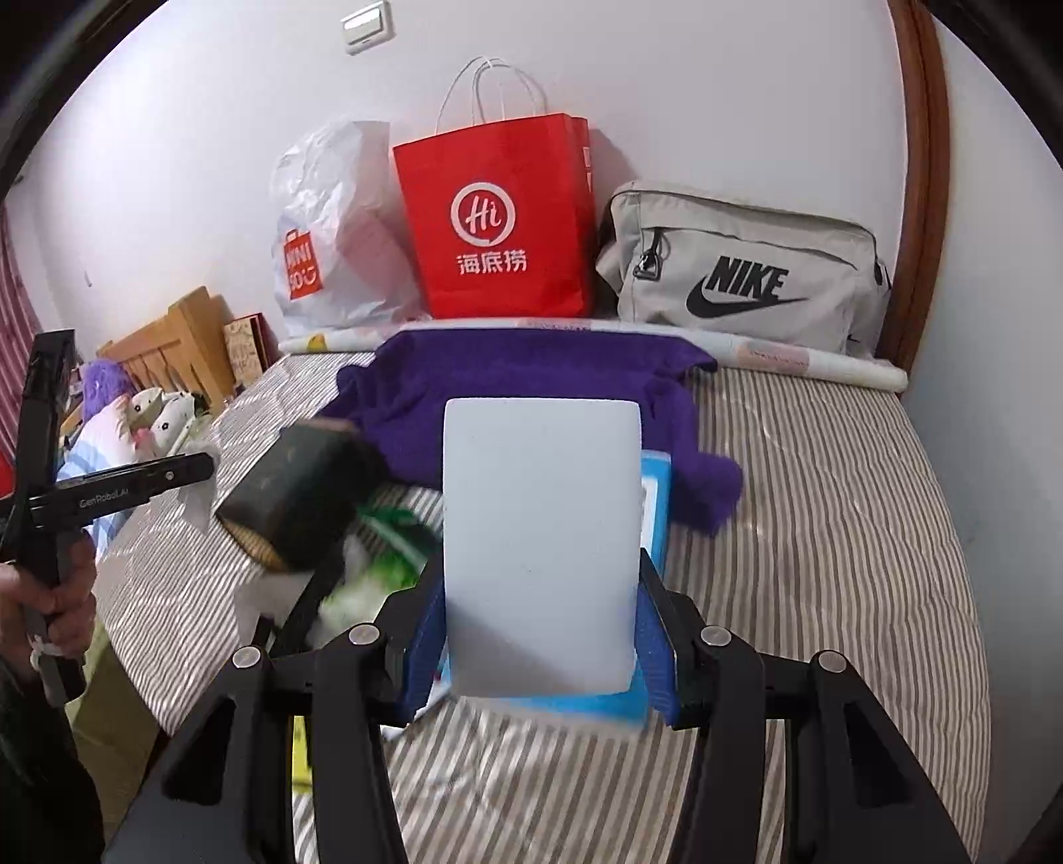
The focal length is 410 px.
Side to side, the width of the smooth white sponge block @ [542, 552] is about 50 mm.
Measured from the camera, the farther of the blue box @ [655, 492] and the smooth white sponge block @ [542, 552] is the blue box.
